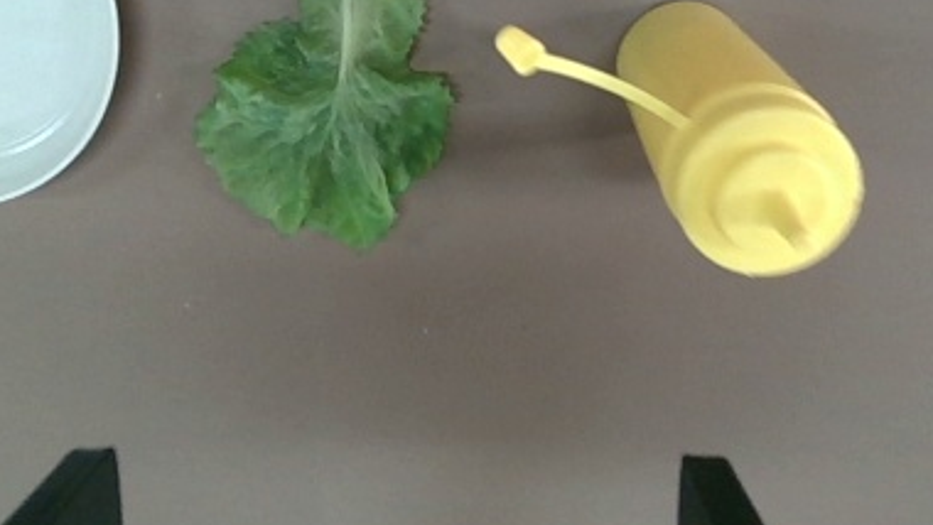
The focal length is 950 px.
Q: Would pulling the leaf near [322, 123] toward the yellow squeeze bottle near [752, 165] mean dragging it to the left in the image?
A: No.
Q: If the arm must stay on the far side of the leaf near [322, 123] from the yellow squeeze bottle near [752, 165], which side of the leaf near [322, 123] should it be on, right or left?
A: Left.
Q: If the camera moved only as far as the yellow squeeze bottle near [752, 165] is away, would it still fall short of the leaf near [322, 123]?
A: Yes.
